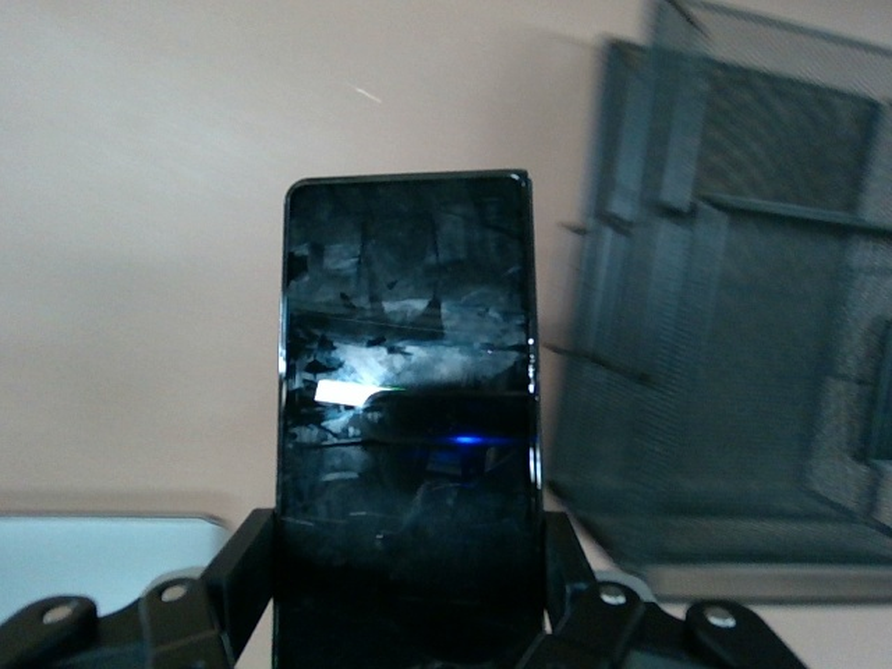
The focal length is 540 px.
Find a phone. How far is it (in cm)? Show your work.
Position in the image: (410, 481)
Edges: (280, 419), (538, 419)
Size in pixels = 538 − 280 = 258 px
Physical size ≈ 7.1 cm
Distance from the camera = focal length × physical size ÷ size in pixels = 540 × 7.1 ÷ 258 = 14.9 cm
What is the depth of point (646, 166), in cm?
31.5
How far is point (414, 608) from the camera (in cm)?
14.2
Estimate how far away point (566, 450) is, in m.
0.394
